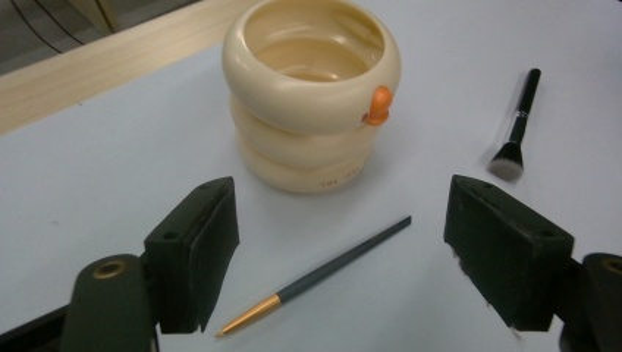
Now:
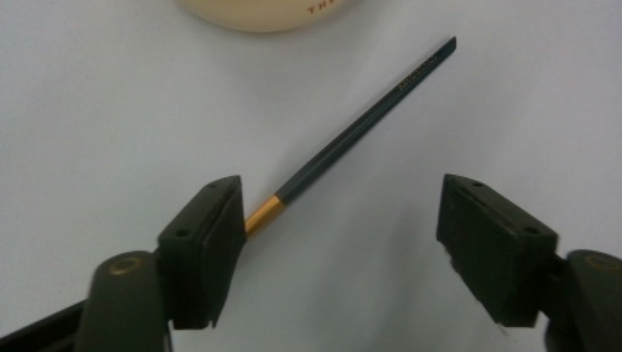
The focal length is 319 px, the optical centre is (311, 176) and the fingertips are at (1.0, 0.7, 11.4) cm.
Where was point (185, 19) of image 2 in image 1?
[246, 175]
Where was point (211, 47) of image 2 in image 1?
[257, 193]
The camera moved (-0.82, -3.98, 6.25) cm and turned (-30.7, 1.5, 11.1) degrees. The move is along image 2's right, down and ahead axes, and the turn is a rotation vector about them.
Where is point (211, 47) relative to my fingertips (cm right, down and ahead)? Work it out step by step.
In image 1: (257, 193)
Lens distortion: small
Without the rotation = (257, 193) rotated by (30.7, -1.5, -11.1) degrees = (228, 23)
Disparity in y = 23 - 47 = -24 px
Pixels from centre = 23 - 176 = -153 px
Depth = (focal length × move down - pixels from centre × move ahead) / disparity = (319 × (-3.98) - (-153) × 6.25) / (-24) = (-1269.62 - (-956.25)) / (-24) = -313.37 / (-24) = 13.1 cm
Right of the camera = (x - centre x) × depth / focal length = (211 - 311) × 13.1 / 319 = -4.1 cm
Down from the camera = (y - centre y) × depth / focal length = (47 - 176) × 13.1 / 319 = -5.3 cm
Offset = (right, down, depth) - fingertips = (-4.1, -5.3, 13.1) - (1.0, 0.7, 11.4) = (-5.1, -6.0, 1.7) cm
Would the fingertips close on that exact spot? no
